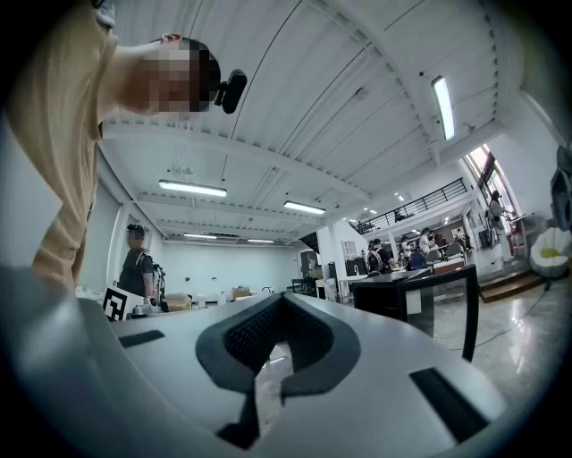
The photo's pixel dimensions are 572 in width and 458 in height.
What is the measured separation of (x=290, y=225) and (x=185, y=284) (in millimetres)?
4901

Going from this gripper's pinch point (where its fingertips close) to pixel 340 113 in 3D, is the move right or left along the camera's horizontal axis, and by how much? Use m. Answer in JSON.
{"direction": "right", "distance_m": 0.710}

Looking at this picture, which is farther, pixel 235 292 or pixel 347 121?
pixel 235 292

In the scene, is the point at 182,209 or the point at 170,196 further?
the point at 182,209

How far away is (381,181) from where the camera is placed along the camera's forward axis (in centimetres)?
278.6

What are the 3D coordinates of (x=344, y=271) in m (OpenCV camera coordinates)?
(1.898, 1.484, 3.956)

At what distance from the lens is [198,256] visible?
16.234ft

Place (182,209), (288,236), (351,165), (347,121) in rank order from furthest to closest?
(288,236) → (182,209) → (351,165) → (347,121)

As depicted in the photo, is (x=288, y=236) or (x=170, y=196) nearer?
(x=170, y=196)

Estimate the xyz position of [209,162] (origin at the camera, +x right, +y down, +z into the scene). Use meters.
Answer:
(-1.253, -1.042, 1.949)

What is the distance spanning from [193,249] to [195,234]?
886mm

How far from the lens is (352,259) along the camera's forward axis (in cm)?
386.0

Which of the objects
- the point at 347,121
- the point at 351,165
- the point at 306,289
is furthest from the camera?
the point at 306,289

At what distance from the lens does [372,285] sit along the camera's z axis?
0.66 meters

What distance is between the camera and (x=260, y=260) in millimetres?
5877

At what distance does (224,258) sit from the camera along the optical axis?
17.601 ft

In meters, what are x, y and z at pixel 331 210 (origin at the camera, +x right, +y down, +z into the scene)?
(1.522, -0.473, 4.288)

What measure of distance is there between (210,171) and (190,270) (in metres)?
4.51

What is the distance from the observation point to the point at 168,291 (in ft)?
12.98

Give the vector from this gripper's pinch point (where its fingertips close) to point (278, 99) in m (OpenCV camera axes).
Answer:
(-0.068, -1.477, 1.093)

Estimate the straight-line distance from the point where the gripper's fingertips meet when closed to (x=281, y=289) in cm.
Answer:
639.7

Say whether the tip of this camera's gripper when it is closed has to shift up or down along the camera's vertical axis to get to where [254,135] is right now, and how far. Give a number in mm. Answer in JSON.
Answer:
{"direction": "up", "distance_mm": 1292}

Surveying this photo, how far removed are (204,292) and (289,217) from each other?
178.84 inches

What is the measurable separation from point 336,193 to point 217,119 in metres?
2.96

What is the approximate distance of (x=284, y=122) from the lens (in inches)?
58.59

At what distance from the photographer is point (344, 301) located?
11.369 ft

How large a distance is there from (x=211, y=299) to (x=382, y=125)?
23.296 feet
